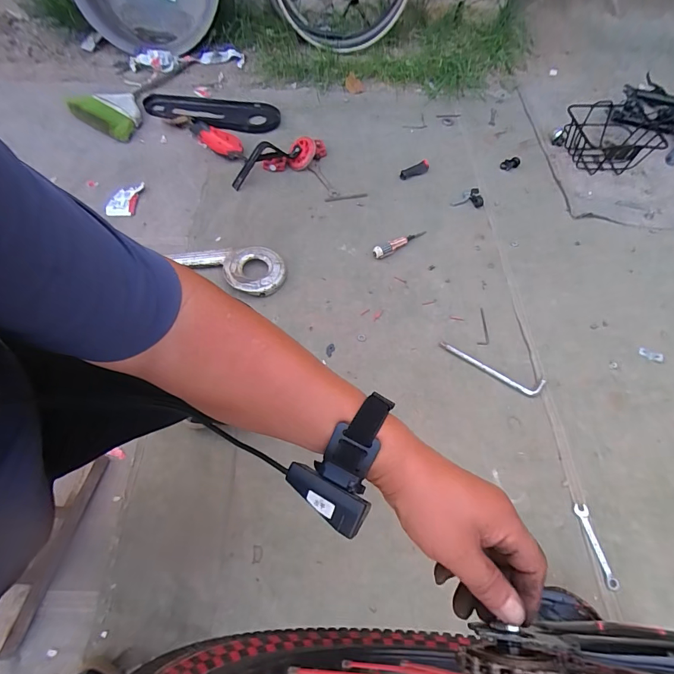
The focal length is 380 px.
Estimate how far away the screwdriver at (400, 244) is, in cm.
104.5
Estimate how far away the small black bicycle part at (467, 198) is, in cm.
116.2
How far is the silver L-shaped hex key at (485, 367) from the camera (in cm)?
90.1
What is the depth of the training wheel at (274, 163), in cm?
119.9
